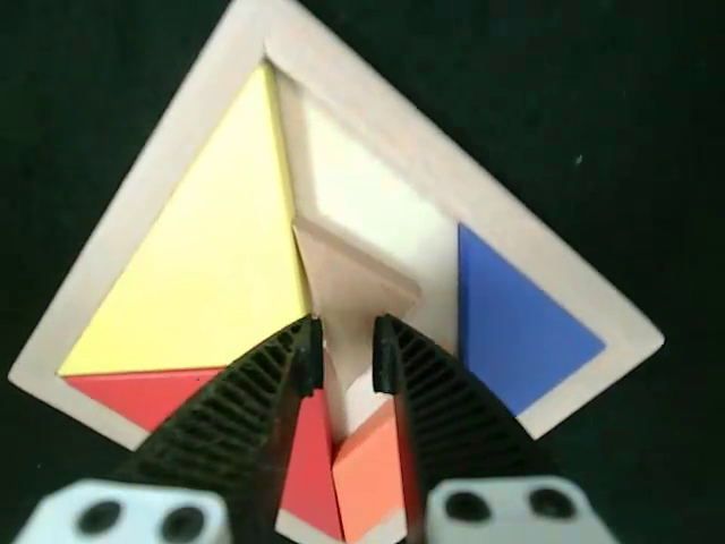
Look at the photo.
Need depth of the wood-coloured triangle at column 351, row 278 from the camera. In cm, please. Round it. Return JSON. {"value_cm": 13}
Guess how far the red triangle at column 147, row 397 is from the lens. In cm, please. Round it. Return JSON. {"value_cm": 15}
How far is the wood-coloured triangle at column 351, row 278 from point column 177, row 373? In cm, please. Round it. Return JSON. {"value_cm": 6}
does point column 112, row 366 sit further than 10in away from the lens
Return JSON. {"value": false}
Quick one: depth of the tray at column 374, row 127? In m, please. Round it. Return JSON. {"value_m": 0.11}
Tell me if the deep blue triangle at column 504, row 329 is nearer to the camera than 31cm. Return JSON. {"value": true}
